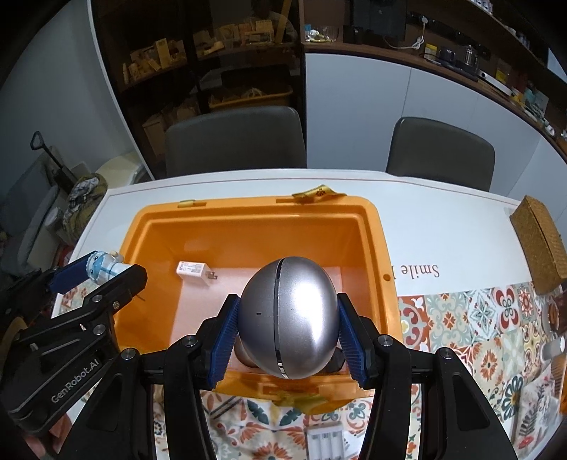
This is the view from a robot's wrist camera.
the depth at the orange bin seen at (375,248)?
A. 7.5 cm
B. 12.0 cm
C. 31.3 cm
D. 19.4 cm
D. 19.4 cm
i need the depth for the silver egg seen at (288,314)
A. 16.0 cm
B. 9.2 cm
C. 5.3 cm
B. 9.2 cm
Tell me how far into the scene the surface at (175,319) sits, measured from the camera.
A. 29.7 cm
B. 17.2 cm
A. 29.7 cm
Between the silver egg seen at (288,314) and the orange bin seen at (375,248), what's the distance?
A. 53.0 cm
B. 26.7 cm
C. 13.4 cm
C. 13.4 cm
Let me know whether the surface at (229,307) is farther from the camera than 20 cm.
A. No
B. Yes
A. No
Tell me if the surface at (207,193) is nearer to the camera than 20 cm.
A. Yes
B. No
B. No
